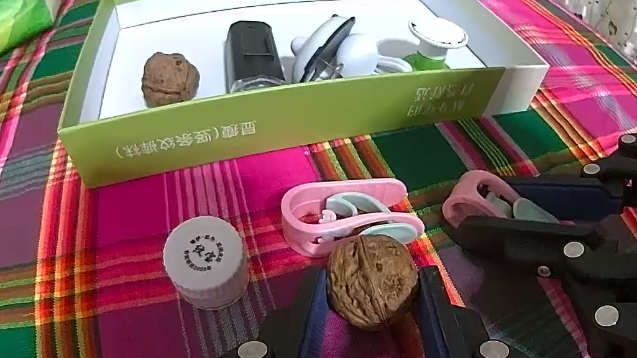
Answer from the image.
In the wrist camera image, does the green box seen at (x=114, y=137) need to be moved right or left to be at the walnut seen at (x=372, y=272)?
right

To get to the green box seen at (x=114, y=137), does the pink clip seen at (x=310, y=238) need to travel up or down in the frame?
up

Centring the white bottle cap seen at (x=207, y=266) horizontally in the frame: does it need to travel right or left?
right

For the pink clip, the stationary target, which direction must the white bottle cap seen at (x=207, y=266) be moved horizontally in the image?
right

